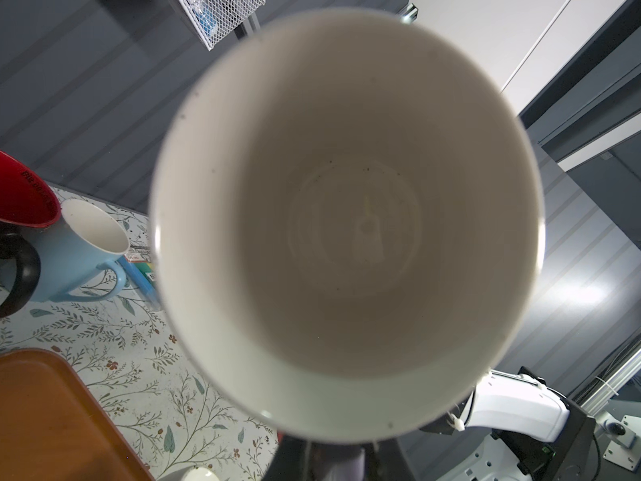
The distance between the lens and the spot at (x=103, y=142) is 540 millimetres.
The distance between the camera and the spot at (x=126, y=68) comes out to 469 millimetres.
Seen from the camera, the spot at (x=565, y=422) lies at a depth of 322 millimetres.
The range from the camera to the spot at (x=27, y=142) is 466 millimetres.
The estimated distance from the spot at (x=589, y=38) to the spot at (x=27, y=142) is 2307 millimetres.
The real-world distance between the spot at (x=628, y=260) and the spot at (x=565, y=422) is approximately 600 millimetres.
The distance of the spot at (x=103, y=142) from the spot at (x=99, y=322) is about 330 millimetres.
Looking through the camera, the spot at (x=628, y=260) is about 640 millimetres away.
